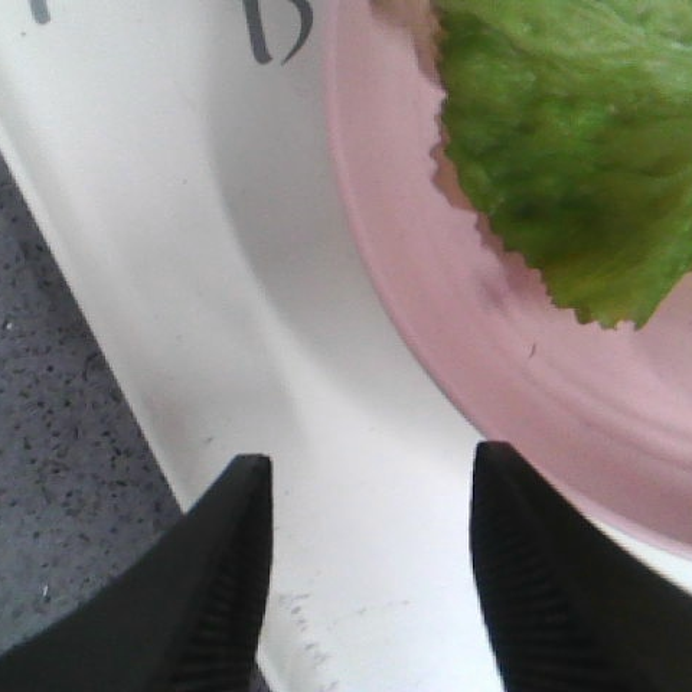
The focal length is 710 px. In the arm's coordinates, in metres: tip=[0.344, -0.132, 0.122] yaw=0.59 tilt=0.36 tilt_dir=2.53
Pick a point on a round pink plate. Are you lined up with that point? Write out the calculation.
Round pink plate: pixel (661, 424)
Spot straight below the gripper: (388, 441)
Error right in the image ≈ 0.057 m
Error up in the image ≈ 0.008 m
Image right, in the arm's axes = (cos(yaw), sin(yaw)) = (cos(0.59), sin(0.59)) = (0.831, 0.556)
Image up, in the arm's axes = (-sin(yaw), cos(yaw)) = (-0.556, 0.831)
Move = error right × image right + error up × image up = 0.057 × (0.831, 0.556) + 0.008 × (-0.556, 0.831) = (0.043, 0.038) m
New position = tip + move = (0.344, -0.132) + (0.043, 0.038) = (0.387, -0.094) m
Length of the move = √(0.043² + 0.038²) = 0.057 m
Lined up (within 0.02 m)? 0.057 ≥ 0.02, so no
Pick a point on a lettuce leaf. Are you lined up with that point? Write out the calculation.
Lettuce leaf: pixel (640, 143)
Spot straight below the gripper: (388, 441)
Error right in the image ≈ 0.048 m
Error up in the image ≈ 0.063 m
Image right, in the arm's axes = (cos(yaw), sin(yaw)) = (cos(0.59), sin(0.59)) = (0.831, 0.556)
Image up, in the arm's axes = (-sin(yaw), cos(yaw)) = (-0.556, 0.831)
Move = error right × image right + error up × image up = 0.048 × (0.831, 0.556) + 0.063 × (-0.556, 0.831) = (0.005, 0.079) m
New position = tip + move = (0.344, -0.132) + (0.005, 0.079) = (0.349, -0.053) m
Length of the move = √(0.005² + 0.079²) = 0.079 m
Lined up (within 0.02 m)? 0.079 ≥ 0.02, so no
